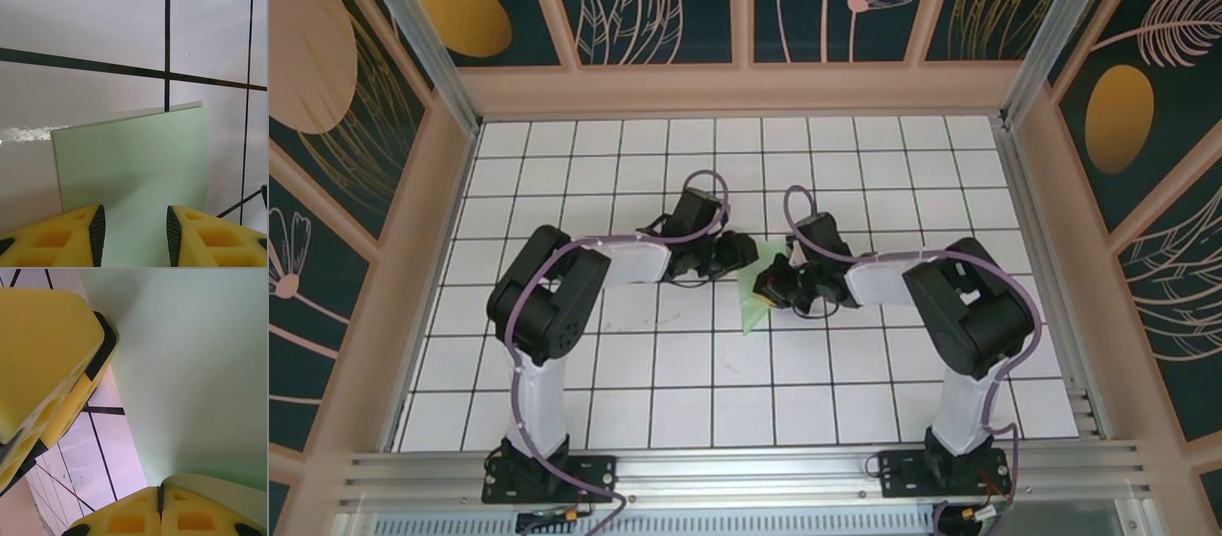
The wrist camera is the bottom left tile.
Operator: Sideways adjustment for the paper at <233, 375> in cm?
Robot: For the fingers to line up with the paper at <233, 375>, the hand should shift 2.0cm right.
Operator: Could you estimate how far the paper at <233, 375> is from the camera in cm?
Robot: The distance from the camera to the paper at <233, 375> is 6.5cm.
